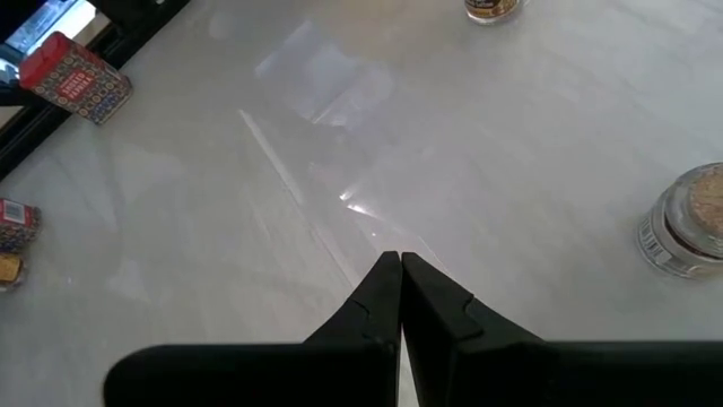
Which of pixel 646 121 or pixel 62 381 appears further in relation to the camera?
pixel 62 381

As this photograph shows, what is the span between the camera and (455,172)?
0.248m

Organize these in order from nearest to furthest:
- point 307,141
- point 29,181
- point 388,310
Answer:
point 388,310
point 307,141
point 29,181

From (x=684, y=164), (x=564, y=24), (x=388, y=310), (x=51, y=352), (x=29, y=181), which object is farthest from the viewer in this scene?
(x=29, y=181)

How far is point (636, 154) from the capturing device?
8.21 inches

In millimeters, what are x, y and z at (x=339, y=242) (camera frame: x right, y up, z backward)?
(-19, -27, -264)

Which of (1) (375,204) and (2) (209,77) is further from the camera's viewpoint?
(2) (209,77)

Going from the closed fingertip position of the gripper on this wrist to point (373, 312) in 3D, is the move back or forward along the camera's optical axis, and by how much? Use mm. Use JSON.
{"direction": "back", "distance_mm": 41}

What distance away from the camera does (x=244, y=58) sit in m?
0.386

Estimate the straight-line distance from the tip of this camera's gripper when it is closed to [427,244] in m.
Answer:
0.132

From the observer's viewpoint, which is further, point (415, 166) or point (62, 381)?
point (62, 381)

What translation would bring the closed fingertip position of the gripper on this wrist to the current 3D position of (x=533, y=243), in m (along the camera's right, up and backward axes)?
(0.088, -0.005, -0.104)

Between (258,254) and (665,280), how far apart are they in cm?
25.9

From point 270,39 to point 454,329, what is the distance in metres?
0.390

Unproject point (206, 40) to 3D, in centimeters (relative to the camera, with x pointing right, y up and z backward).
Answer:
(-18.9, 19.3, -42.9)

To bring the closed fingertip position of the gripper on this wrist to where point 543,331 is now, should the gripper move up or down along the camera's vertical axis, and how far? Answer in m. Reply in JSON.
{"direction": "down", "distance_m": 0.050}

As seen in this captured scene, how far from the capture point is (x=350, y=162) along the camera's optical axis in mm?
285

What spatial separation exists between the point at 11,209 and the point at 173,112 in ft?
0.690

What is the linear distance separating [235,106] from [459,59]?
21.8 centimetres

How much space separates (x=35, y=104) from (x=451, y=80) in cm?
53.3

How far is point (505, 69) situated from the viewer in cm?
26.0

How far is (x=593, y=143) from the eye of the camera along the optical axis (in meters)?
0.220

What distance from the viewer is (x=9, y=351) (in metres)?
0.367

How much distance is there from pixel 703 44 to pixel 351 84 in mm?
233

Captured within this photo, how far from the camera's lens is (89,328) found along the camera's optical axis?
334mm

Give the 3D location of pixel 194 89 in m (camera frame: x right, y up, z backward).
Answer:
(-0.189, 0.126, -0.402)

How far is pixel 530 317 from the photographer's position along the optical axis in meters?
0.201
